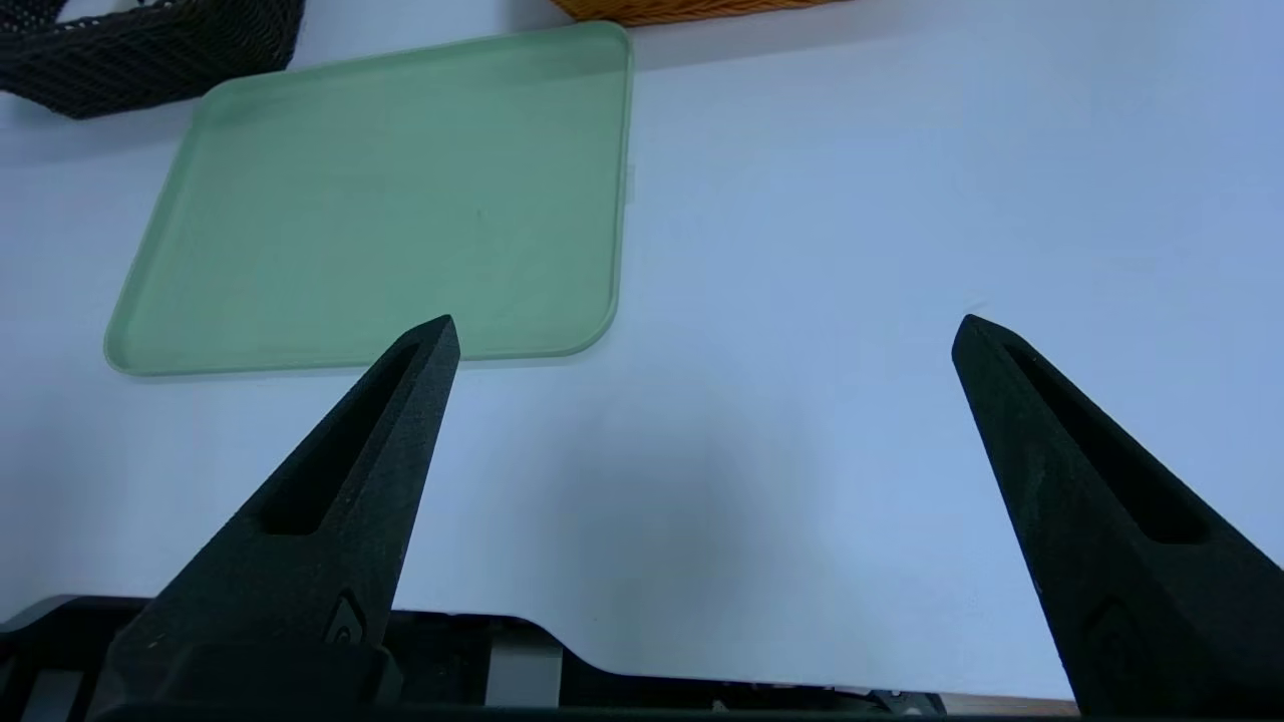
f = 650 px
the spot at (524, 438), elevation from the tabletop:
0 mm
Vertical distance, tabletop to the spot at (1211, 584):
262 mm
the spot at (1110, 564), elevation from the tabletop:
256 mm
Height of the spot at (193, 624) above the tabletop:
287 mm
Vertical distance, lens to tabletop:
342 mm
